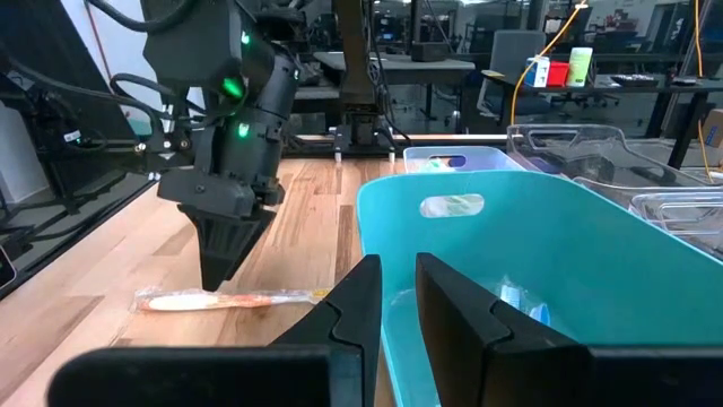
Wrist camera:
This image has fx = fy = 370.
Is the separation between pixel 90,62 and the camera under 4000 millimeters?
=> Yes
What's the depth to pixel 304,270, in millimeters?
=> About 390 millimeters
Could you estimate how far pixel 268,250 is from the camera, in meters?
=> About 0.425 meters
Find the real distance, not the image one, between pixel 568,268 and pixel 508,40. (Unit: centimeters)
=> About 330.6 centimeters
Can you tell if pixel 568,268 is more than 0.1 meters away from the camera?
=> Yes
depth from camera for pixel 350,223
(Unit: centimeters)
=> About 48.7 centimeters
